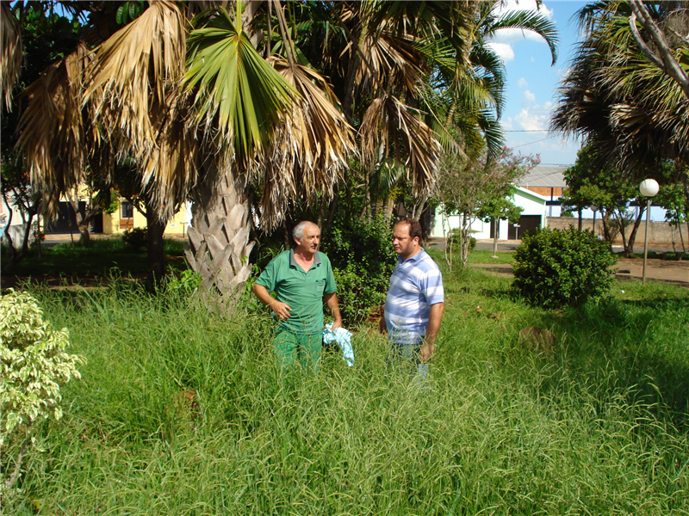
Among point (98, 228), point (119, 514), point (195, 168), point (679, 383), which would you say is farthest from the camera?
point (98, 228)

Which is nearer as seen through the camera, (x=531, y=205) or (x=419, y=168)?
(x=419, y=168)

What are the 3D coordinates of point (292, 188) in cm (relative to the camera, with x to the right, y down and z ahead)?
(-53, -70, 554)

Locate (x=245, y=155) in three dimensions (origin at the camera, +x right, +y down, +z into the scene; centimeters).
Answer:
(-94, -97, 517)

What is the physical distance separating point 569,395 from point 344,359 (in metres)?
1.55

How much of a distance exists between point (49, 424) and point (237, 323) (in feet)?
5.33

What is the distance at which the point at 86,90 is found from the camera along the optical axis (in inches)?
193

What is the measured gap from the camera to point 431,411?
10.2ft

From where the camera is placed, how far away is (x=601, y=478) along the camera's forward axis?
274cm

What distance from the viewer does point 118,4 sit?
616 centimetres

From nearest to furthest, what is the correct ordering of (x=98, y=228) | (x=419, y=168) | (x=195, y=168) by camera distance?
1. (x=195, y=168)
2. (x=419, y=168)
3. (x=98, y=228)

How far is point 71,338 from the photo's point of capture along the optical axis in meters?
4.28

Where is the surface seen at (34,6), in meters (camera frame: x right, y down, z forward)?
(-3.56, -2.89, 6.29)

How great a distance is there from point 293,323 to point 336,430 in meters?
1.52

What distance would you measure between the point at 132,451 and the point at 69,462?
0.39 m

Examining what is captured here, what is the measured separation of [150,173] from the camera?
5148 mm

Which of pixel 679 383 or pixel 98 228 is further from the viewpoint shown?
pixel 98 228

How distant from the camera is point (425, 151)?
661 cm

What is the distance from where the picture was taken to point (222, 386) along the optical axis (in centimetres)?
365

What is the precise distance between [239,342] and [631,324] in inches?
211

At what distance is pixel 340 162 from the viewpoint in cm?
568

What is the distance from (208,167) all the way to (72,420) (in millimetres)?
3016

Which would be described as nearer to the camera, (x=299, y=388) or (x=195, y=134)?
(x=299, y=388)
